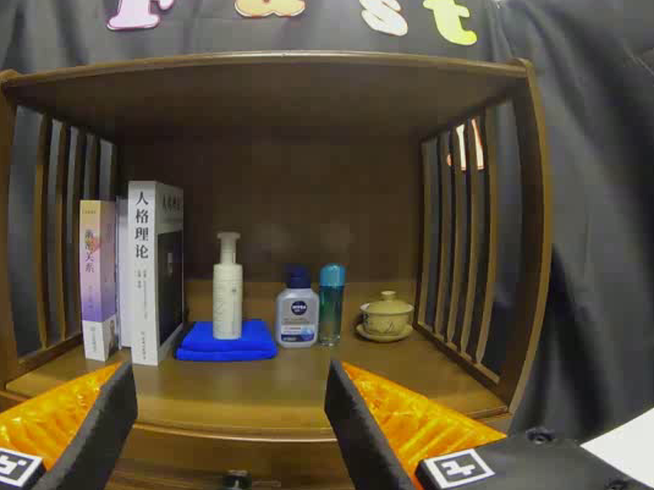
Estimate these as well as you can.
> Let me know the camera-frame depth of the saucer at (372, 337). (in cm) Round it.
60 centimeters
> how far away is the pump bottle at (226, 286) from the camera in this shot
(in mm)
554 millimeters
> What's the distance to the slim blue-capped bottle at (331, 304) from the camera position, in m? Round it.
0.58 meters
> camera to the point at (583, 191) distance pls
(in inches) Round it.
40 inches
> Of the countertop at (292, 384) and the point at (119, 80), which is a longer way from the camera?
the countertop at (292, 384)
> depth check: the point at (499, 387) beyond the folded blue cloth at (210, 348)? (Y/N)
N
